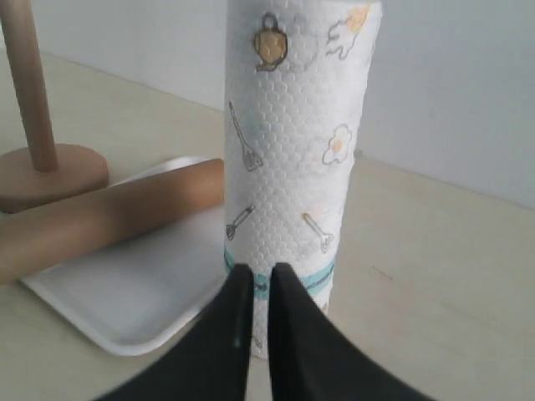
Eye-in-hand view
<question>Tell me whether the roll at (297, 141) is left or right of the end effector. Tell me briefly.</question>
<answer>Right.</answer>
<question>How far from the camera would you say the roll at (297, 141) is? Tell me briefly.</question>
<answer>The roll at (297, 141) sits about 217 millimeters away.</answer>
